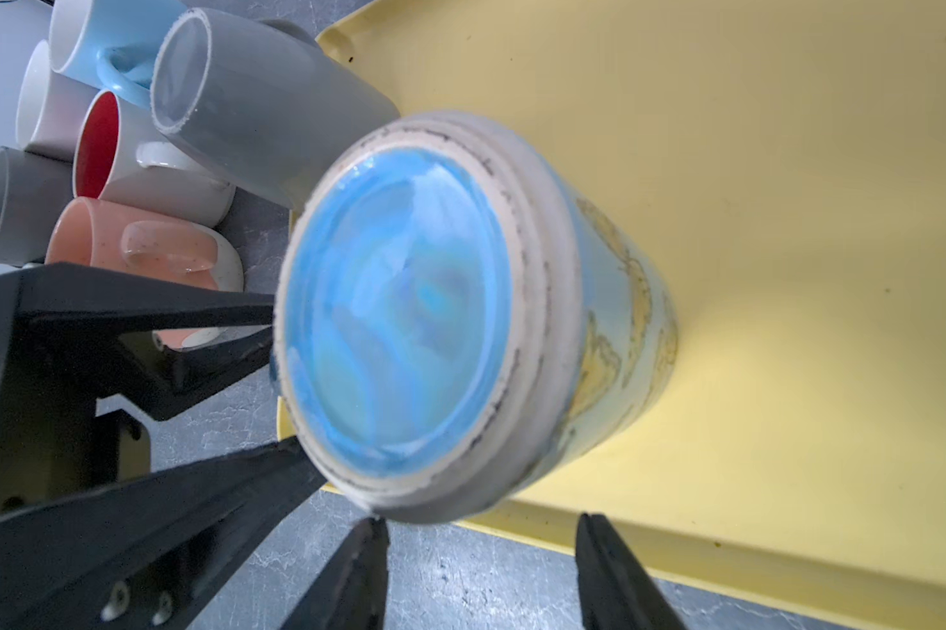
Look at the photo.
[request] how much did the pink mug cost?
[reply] i can't tell its price from a photo.
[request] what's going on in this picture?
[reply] a black gripper is by an upturned cup with a shiny base, over a tray, with a bunch of mugs off to the left.
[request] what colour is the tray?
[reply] it's yellow.
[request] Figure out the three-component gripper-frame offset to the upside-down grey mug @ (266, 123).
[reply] 9.3 centimetres left, 6.4 centimetres up and 14.2 centimetres forward
